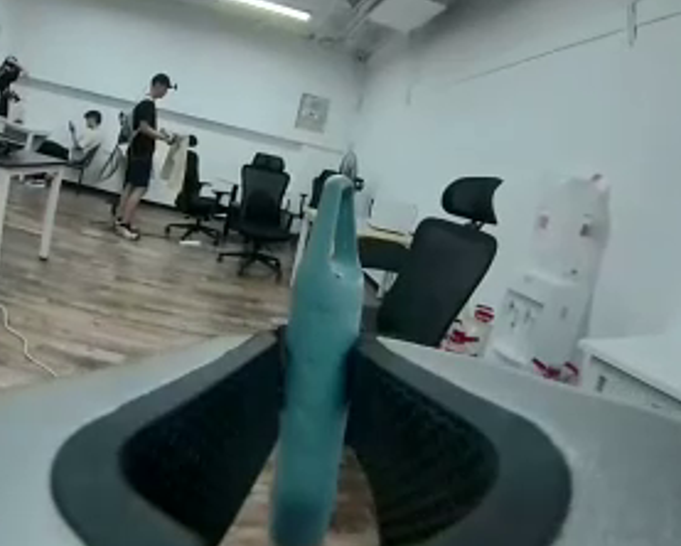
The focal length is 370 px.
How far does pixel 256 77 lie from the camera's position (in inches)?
180.83

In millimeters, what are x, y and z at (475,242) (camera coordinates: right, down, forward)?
(472, -93, 1279)

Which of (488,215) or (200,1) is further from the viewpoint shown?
(200,1)

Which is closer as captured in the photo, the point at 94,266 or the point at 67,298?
the point at 67,298

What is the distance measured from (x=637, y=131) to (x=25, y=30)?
6.82 m

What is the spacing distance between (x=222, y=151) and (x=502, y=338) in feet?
14.40

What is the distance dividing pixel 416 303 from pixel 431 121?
2.31 m

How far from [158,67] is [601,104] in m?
5.10

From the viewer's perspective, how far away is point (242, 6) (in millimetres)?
3956

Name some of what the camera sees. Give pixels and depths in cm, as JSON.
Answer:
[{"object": "handle", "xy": [318, 291], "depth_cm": 10.2}]

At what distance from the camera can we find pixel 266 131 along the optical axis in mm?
4891

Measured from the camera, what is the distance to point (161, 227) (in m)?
4.11

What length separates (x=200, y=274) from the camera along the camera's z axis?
3085 mm

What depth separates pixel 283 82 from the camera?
15.458 feet

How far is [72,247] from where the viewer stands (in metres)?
2.69

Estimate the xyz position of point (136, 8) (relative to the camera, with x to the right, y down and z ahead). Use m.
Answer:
(-2.882, -3.515, 3.809)

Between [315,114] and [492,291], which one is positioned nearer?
[492,291]

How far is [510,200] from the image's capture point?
7.194ft
